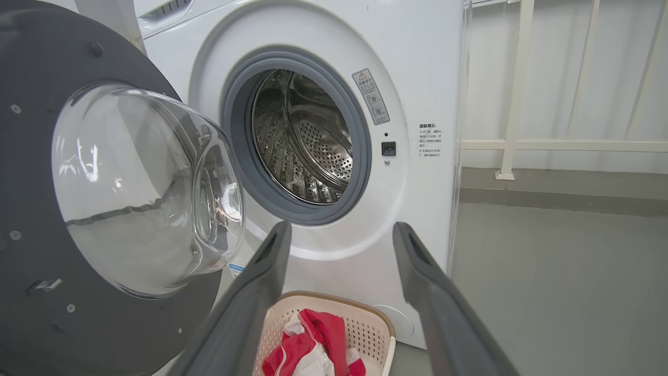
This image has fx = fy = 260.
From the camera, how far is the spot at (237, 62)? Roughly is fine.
45 cm

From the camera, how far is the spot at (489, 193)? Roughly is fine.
100 cm

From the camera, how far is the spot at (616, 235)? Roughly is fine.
75 cm

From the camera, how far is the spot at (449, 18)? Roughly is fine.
29 cm

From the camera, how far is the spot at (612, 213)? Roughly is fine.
84 cm

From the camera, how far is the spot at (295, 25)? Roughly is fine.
38 cm

